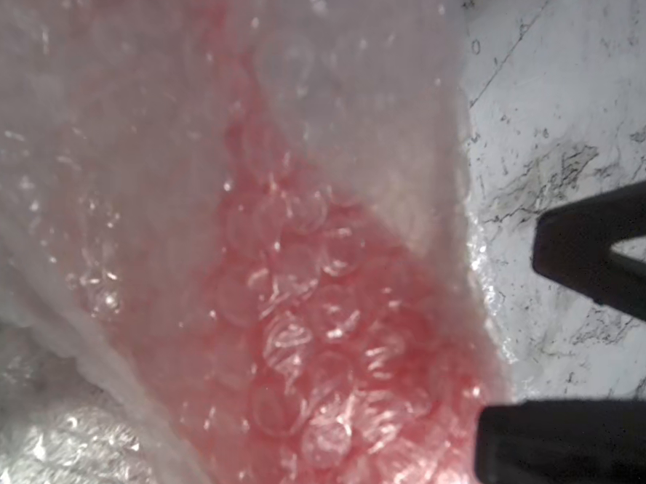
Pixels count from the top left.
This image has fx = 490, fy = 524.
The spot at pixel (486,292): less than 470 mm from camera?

yes

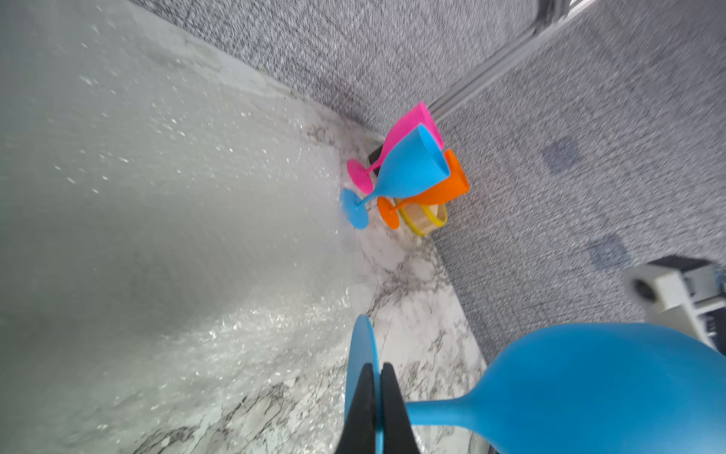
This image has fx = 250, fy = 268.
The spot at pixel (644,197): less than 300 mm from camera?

no

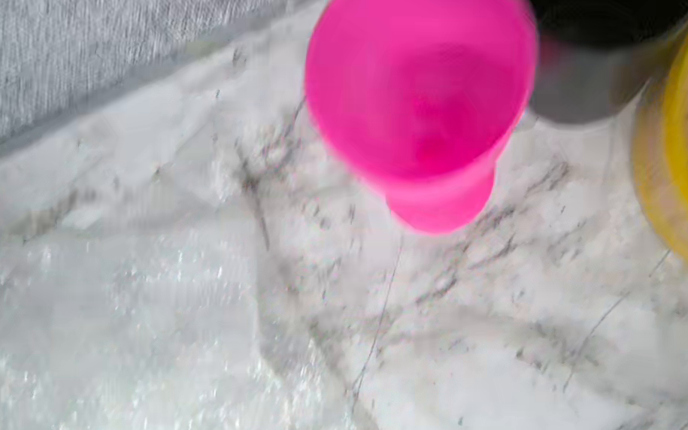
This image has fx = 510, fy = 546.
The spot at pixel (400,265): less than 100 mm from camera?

no

